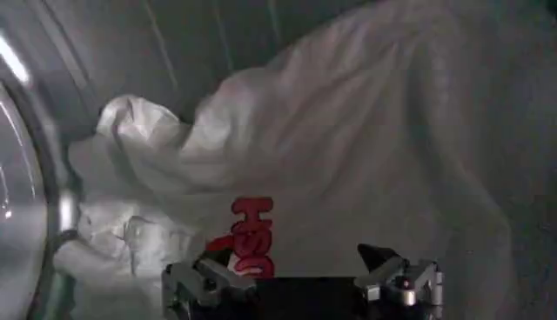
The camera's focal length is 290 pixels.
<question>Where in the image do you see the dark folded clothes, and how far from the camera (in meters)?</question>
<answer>I don't see the dark folded clothes anywhere in the frame.</answer>
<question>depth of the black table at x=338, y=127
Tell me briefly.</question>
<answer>I can't spot any black table.</answer>
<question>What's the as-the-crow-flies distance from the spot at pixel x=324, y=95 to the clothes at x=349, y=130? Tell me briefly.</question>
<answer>roughly 0.038 metres</answer>
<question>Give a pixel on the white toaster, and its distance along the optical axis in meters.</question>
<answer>This image doesn't seem to have a white toaster in it.</answer>
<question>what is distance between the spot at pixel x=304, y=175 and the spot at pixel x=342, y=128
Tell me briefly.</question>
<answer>approx 0.053 metres</answer>
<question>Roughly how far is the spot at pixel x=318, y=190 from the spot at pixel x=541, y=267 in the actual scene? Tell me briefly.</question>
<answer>About 0.202 metres apart.</answer>
